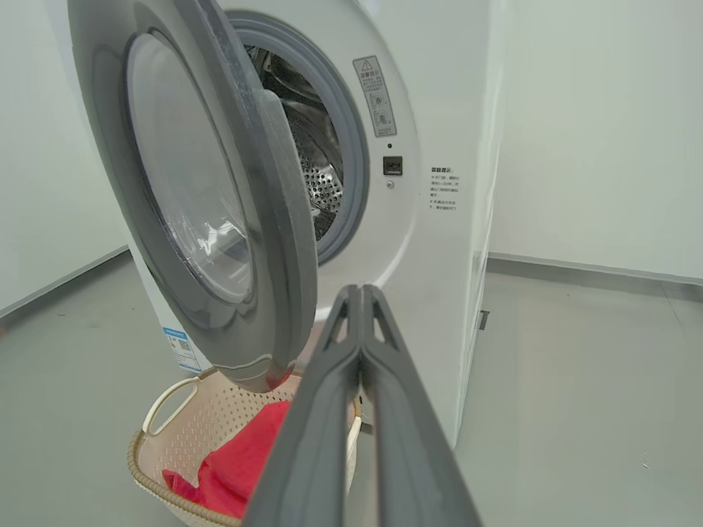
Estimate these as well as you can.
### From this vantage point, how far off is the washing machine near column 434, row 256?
Approx. 426 mm.

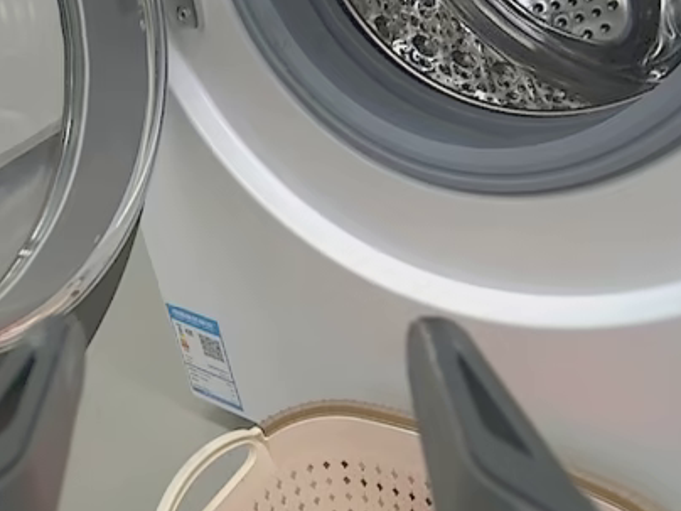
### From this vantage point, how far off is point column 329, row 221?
Approx. 577 mm.

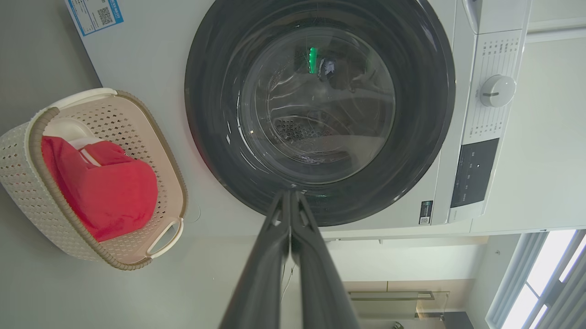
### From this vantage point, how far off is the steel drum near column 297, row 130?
Approx. 476 mm.

